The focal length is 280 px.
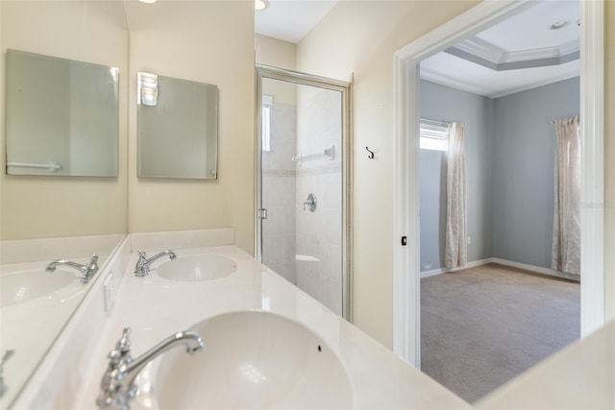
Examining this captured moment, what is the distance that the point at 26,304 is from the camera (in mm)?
455

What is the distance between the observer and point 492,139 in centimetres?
448

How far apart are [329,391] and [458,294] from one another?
3194 mm

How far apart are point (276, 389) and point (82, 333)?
0.43 m

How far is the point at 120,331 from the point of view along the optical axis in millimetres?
680

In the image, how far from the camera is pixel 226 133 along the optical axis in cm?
179

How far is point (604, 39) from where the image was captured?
3.05ft

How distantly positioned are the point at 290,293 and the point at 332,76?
2.00m

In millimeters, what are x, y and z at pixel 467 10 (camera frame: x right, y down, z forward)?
(744, -907, 1305)

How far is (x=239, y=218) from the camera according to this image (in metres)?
1.82

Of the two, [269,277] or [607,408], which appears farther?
[269,277]

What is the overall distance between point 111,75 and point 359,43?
1587 mm

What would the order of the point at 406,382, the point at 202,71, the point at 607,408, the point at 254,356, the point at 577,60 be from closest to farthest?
the point at 607,408 → the point at 406,382 → the point at 254,356 → the point at 202,71 → the point at 577,60

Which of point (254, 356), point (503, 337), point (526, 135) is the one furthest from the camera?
point (526, 135)

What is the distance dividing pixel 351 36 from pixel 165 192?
174 cm

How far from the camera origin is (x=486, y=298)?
307 cm

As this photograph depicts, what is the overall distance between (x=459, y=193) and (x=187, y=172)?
3.73 meters

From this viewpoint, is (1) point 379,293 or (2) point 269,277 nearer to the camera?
(2) point 269,277

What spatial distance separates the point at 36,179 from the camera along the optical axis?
591mm

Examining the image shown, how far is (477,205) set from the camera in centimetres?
439

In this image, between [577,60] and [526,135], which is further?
[526,135]

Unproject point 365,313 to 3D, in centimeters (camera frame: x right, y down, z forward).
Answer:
(41, 76, 197)

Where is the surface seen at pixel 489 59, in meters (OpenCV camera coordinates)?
(2.13, -1.71, 3.29)
